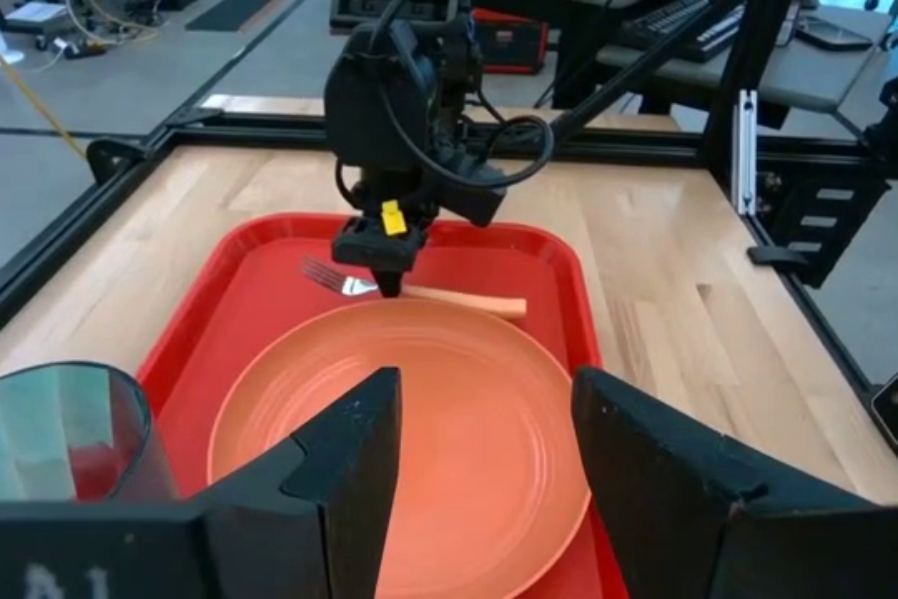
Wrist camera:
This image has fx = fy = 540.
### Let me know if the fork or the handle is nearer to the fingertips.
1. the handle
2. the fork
1. the handle

